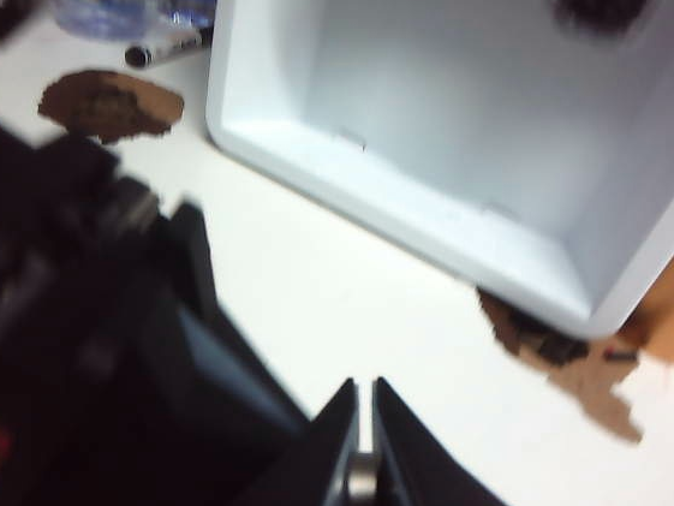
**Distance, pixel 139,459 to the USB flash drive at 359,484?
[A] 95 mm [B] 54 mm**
[B] 54 mm

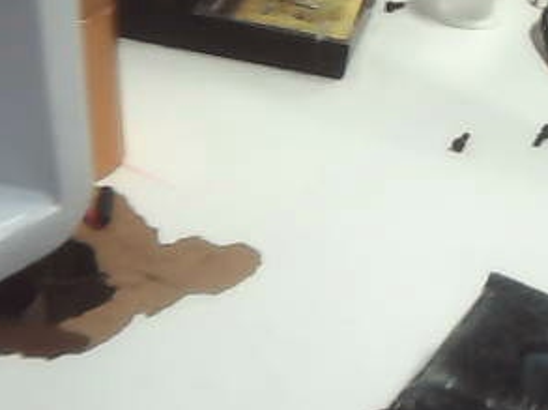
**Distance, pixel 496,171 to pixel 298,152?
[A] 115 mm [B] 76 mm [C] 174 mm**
[B] 76 mm

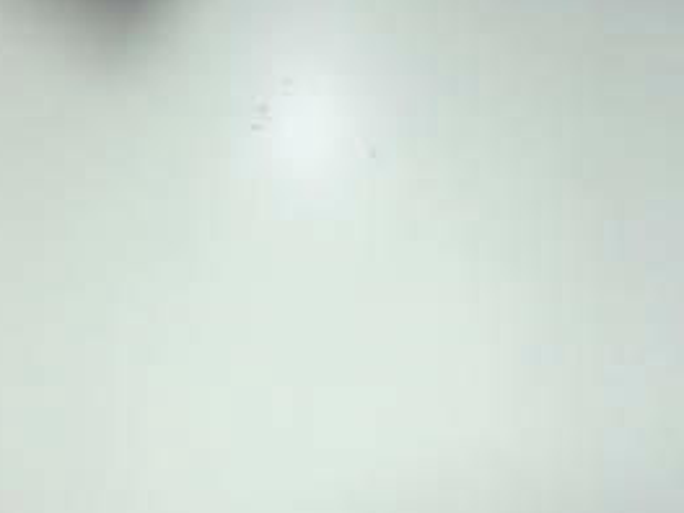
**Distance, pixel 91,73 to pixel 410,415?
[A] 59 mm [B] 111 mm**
[B] 111 mm

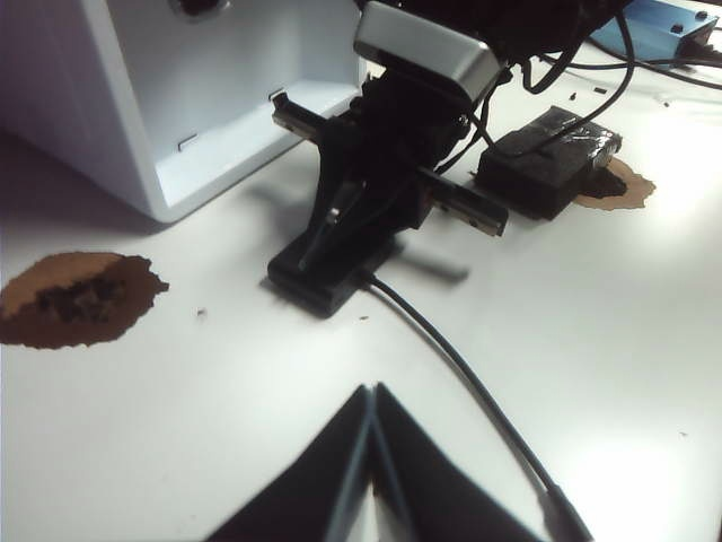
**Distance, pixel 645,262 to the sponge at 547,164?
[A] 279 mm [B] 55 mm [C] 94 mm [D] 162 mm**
[C] 94 mm

